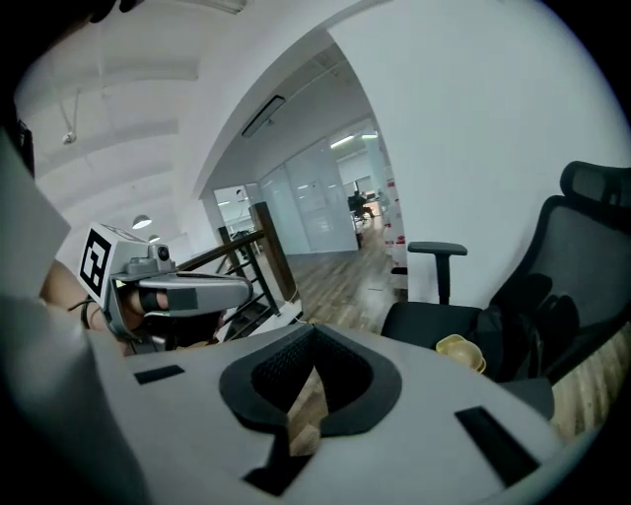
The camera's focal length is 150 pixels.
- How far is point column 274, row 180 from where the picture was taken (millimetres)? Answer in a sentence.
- The z-distance from the camera to point column 274, row 180 is 3630 millimetres.
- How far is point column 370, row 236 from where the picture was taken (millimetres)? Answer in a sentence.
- The z-distance from the camera to point column 370, row 236 is 3681 millimetres.
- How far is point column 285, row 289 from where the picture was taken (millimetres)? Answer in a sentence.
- The z-distance from the camera to point column 285, row 289 is 1627 millimetres.
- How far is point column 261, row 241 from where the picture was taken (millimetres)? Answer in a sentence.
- The z-distance from the camera to point column 261, row 241 is 1486 millimetres.
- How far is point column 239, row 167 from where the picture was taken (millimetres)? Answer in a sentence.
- The z-distance from the camera to point column 239, row 167 is 3405 millimetres.
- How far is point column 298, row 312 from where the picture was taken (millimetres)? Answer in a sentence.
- The z-distance from the camera to point column 298, row 312 is 1561 millimetres.
